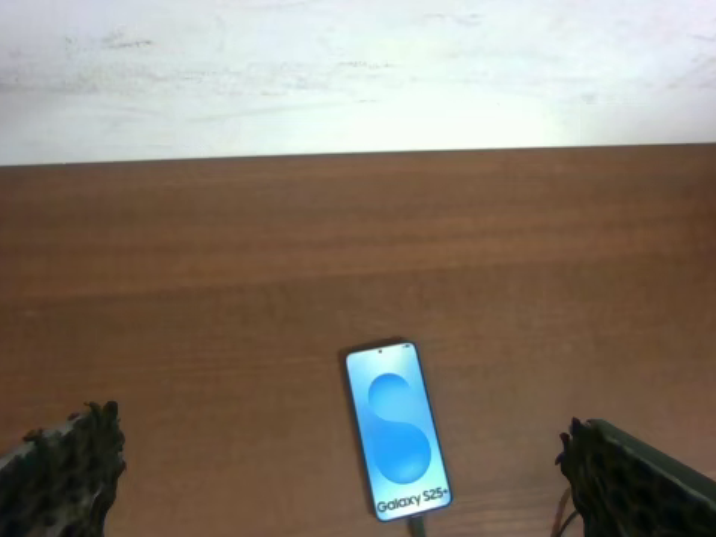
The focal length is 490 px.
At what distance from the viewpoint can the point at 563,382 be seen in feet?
1.685

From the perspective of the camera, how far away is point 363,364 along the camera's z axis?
1.584 feet

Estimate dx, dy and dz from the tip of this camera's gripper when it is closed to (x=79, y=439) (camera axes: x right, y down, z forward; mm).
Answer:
(-45, -5, -15)

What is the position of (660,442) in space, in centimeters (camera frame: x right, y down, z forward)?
(31.8, 18.3, 50.7)

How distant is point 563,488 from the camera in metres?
0.478

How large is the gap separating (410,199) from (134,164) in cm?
30.9

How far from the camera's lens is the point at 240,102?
0.457m

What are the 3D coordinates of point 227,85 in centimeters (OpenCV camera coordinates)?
(-11.8, -16.5, 43.5)

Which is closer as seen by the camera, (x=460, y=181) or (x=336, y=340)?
(x=336, y=340)

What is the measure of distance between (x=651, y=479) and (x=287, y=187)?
0.500m

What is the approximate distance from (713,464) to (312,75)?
1.864ft

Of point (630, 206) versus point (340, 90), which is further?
point (630, 206)

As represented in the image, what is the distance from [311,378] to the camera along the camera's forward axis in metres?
0.479

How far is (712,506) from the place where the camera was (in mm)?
63

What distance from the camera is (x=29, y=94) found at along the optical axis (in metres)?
0.413

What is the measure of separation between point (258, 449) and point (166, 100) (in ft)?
1.097

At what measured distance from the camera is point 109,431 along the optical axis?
0.298 ft

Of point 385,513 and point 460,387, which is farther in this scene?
point 460,387

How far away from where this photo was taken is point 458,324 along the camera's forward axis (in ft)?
1.701

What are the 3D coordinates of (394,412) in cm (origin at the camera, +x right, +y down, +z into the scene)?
(3.5, 14.0, 47.1)

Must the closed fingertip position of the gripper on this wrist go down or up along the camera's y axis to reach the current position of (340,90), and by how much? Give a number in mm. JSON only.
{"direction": "up", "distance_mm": 203}

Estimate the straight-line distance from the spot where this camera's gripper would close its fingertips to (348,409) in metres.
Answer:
0.393

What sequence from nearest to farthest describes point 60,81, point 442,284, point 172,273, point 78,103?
point 60,81
point 78,103
point 172,273
point 442,284

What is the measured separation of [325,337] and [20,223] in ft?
1.097

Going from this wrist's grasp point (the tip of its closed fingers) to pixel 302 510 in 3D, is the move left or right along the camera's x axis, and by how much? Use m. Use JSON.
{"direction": "left", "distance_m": 0.049}

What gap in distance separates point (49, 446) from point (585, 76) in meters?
0.542

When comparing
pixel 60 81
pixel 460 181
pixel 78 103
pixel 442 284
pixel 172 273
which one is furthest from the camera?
pixel 460 181
